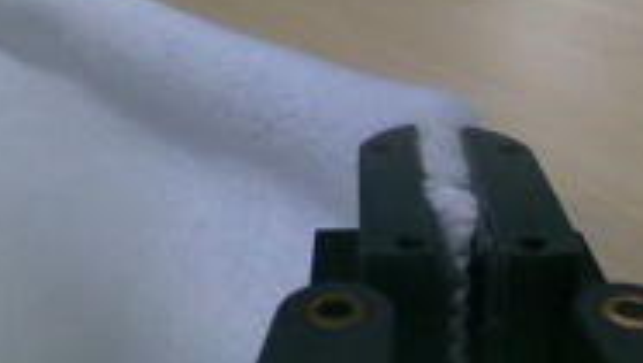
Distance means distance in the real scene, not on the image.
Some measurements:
Distance (the point at <222, 19>, the point at <399, 247>) = 39.6 cm
Distance (the point at <364, 236>, the point at <523, 174>) = 2.7 cm
Distance (the point at <236, 22>, the point at <527, 63>) = 18.0 cm
